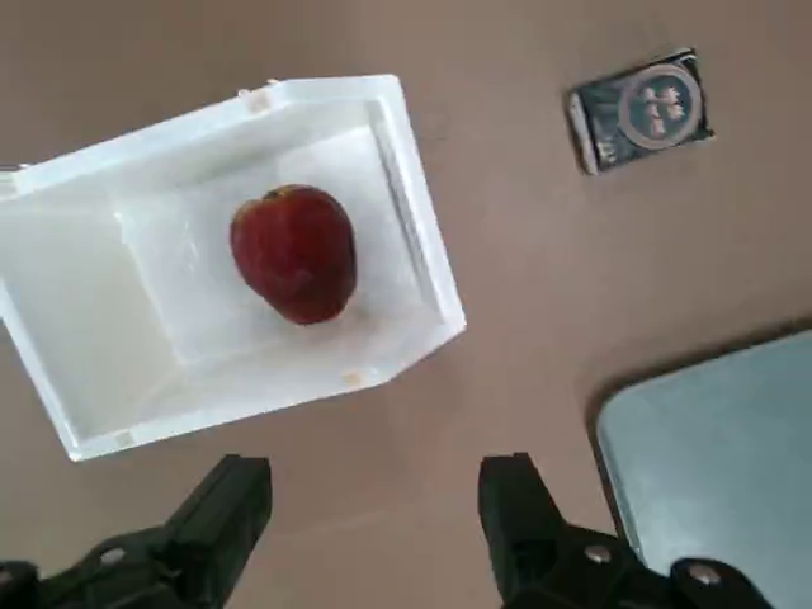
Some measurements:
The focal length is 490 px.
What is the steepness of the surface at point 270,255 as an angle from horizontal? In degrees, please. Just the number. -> 5
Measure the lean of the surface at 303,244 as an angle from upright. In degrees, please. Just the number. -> 54
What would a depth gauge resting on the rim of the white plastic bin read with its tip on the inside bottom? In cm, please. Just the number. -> 10.9
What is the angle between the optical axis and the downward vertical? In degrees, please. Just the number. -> 14
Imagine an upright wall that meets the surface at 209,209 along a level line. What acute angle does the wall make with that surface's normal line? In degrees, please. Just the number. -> 0
